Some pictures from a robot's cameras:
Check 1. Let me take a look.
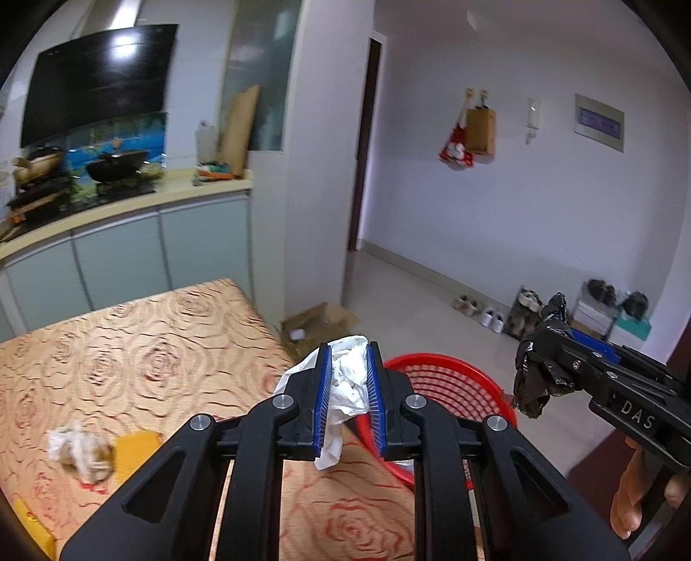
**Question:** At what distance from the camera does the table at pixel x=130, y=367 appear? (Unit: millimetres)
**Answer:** Around 249 millimetres.

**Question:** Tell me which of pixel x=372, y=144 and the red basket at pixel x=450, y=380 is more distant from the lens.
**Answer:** Pixel x=372, y=144.

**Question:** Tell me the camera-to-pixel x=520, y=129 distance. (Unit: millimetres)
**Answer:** Around 1238 millimetres.

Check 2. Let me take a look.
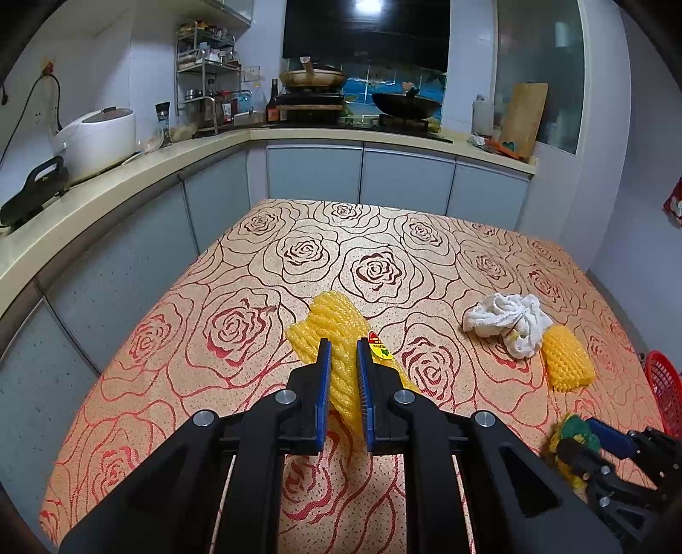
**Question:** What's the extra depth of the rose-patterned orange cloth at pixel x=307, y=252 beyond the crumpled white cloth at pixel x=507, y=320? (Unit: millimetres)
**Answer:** Around 142 millimetres.

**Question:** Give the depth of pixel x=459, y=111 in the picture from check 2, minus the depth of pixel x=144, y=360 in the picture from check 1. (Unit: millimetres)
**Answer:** 892 millimetres.

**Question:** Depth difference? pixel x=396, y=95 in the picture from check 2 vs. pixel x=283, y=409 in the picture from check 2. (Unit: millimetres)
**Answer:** Around 771 millimetres.

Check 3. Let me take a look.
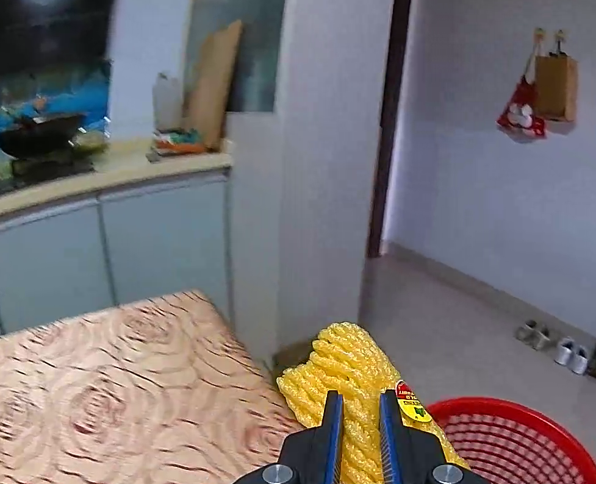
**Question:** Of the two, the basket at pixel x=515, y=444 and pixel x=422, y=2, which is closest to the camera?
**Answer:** The basket at pixel x=515, y=444.

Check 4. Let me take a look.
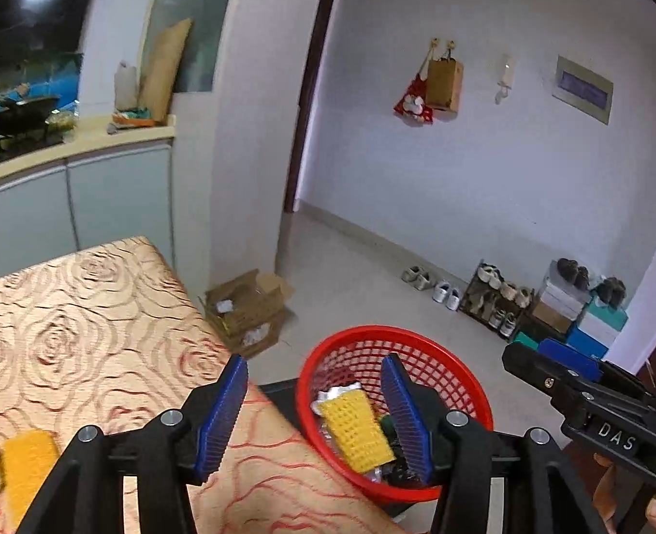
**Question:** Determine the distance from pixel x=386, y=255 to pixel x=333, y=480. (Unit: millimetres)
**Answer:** Around 1984 millimetres.

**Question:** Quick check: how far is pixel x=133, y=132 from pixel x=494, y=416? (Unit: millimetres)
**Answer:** Around 1746 millimetres.

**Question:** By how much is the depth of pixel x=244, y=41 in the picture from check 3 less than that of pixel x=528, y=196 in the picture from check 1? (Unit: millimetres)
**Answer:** 398 millimetres.

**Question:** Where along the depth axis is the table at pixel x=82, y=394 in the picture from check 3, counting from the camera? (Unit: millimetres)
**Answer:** Around 298 millimetres.

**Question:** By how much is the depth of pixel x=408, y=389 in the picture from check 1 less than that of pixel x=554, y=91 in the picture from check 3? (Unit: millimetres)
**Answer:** 1262 millimetres.

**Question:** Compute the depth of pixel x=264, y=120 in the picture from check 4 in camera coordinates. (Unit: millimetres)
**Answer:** Around 829 millimetres.

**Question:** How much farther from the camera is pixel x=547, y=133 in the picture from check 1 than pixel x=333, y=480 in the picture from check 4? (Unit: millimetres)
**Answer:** 938 millimetres.

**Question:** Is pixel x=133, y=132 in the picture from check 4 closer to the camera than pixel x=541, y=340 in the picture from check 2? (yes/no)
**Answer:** No.

